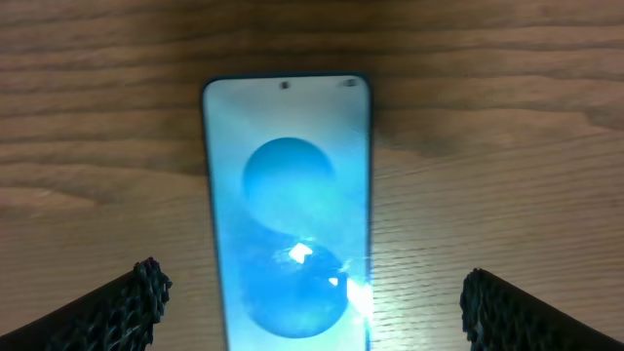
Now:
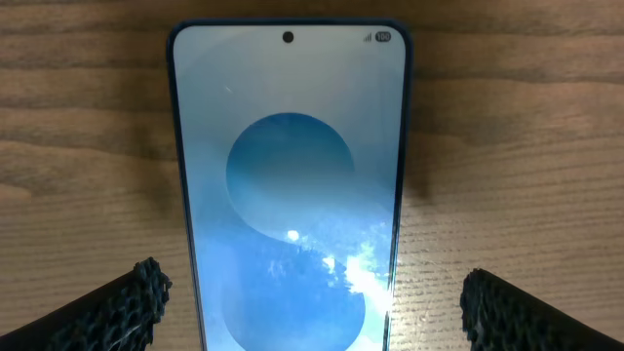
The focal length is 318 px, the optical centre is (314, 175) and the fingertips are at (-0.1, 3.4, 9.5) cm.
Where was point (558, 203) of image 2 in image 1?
[495, 200]
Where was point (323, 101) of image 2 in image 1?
[310, 128]
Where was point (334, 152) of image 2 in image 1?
[320, 166]
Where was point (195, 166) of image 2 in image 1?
[221, 178]
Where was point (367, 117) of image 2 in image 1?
[342, 139]
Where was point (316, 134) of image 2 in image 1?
[306, 152]
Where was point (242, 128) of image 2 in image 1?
[254, 149]
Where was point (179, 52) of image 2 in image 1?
[209, 98]
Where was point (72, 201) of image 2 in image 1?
[125, 208]
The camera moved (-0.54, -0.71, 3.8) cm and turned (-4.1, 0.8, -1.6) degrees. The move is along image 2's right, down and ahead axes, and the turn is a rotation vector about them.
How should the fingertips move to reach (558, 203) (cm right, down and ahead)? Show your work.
Same point in image 1: (495, 200)
Lens distortion: small
With the camera's turn undone = (495, 200) rotated by (4.1, -0.8, 1.6) degrees = (488, 182)
Parallax in x = 488 - 558 = -70 px
Pixels from centre = 488 - 314 = 174 px
Depth = (focal length * move right - pixels from centre * move ahead) / parallax = (318 * (-0.54) - 174 * 3.8) / (-70) = (-171.72 - 661.2) / (-70) = -832.92 / (-70) = 11.9 cm
Right of the camera: about 9.3 cm
Down from the camera: about 1.0 cm
Offset = (right, down, depth) - fingertips = (9.3, 1.0, 11.9) - (-0.1, 3.4, 9.5) = (9.4, -2.4, 2.4) cm
Between the fingers? no
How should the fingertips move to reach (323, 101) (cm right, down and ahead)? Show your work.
Same point in image 1: (310, 128)
Lens distortion: small
With the camera's turn undone = (310, 128) rotated by (4.1, -0.8, 1.6) degrees = (307, 104)
Parallax in x = 307 - 323 = -16 px
Pixels from centre = 307 - 314 = -7 px
Depth = (focal length * move right - pixels from centre * move ahead) / parallax = (318 * (-0.54) - (-7) * 3.8) / (-16) = (-171.72 - (-26.6)) / (-16) = -145.12 / (-16) = 9.1 cm
Right of the camera = (x - centre x) * depth / focal length = (323 - 314) * 9.1 / 318 = 0.3 cm
Down from the camera = (y - centre y) * depth / focal length = (101 - 175) * 9.1 / 318 = -2.1 cm
Offset = (right, down, depth) - fingertips = (0.3, -2.1, 9.1) - (-0.1, 3.4, 9.5) = (0.4, -5.5, -0.4) cm
Between the fingers? no
